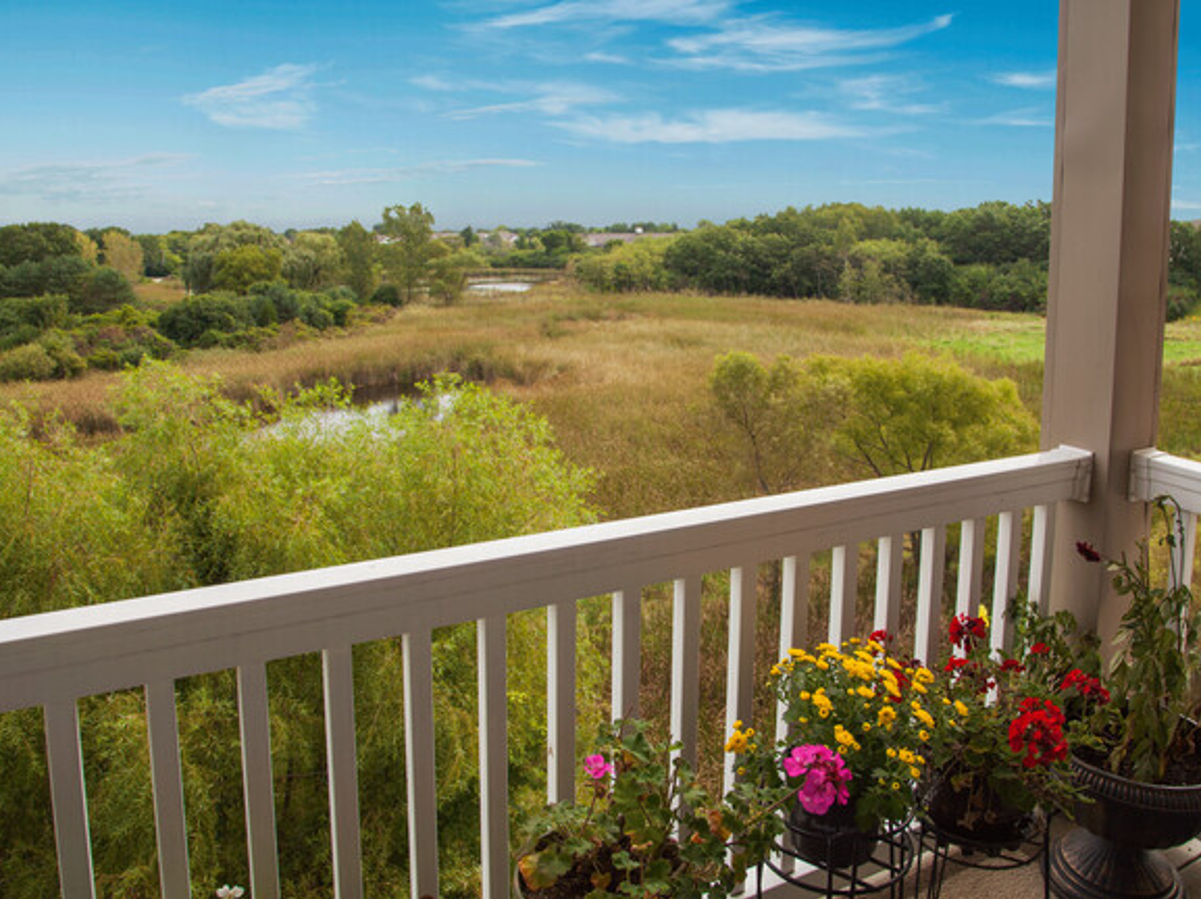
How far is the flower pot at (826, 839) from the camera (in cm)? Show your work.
Edges: (787, 835), (877, 835)
Actual size ≈ 14.2 cm
Apparent size = 877 − 787 = 90 px
Focal length ≈ 960 px
Distance = focal length × actual size / apparent size = 960 × 14.2 / 90 = 151.5 cm
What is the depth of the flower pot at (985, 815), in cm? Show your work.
Edges: (930, 792), (1024, 838)
Actual size ≈ 18.1 cm
Apparent size = √((1024 − 930)² + (838 − 792)²) = 105 px
Distance = focal length × actual size / apparent size = 960 × 18.1 / 105 = 165.5 cm
